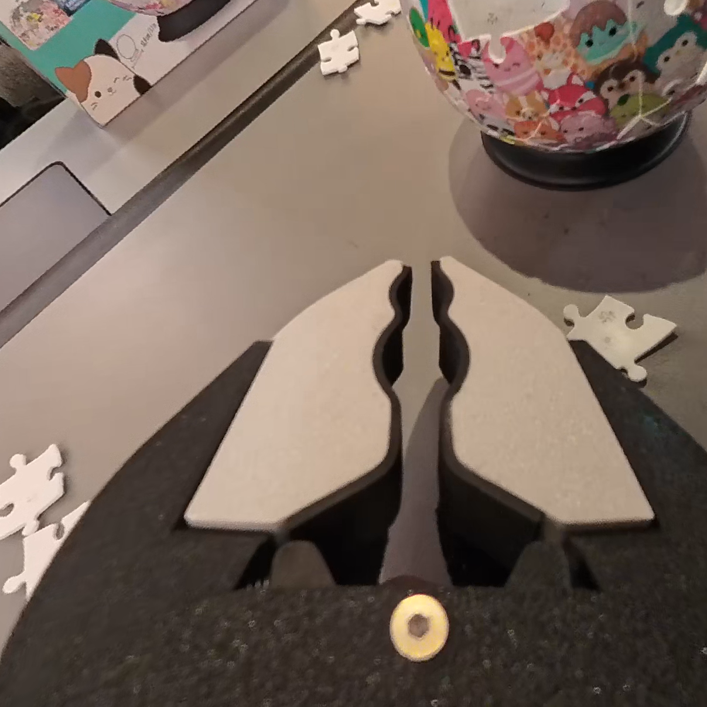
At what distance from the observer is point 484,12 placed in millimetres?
184

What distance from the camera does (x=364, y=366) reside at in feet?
0.295

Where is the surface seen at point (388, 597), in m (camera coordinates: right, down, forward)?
(0.005, 0.026, 0.055)

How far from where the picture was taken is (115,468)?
218 mm

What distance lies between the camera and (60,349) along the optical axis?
0.261 m

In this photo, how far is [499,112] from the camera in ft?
0.454

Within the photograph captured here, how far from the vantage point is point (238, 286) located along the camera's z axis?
23.2 cm

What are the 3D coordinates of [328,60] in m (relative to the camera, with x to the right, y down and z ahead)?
(-0.013, -0.182, 0.276)

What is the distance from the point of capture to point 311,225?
0.753ft

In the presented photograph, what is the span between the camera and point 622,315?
0.152 m

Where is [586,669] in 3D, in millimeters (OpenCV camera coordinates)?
(23, 30, 47)

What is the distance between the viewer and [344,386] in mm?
87
